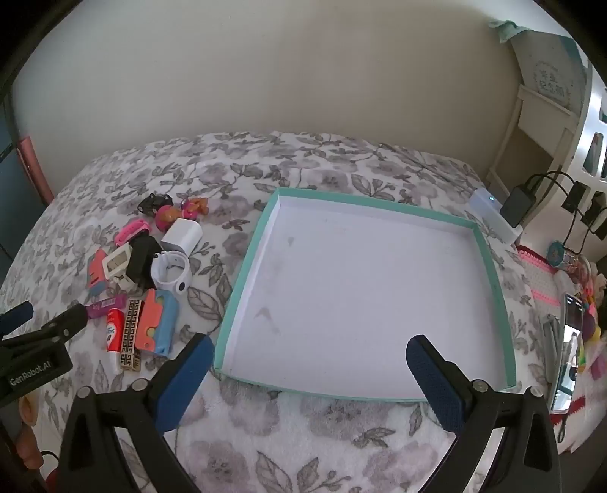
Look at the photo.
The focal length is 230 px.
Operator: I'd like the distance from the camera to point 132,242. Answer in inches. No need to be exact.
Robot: Close to 11in.
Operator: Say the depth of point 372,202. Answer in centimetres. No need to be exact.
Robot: It's 29cm away.
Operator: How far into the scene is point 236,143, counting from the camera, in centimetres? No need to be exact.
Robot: Somewhere near 46cm.
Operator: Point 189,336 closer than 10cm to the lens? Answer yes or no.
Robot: No.
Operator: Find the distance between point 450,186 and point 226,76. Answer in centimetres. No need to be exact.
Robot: Just about 58cm.
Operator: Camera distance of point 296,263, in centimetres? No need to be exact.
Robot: Maybe 26cm.
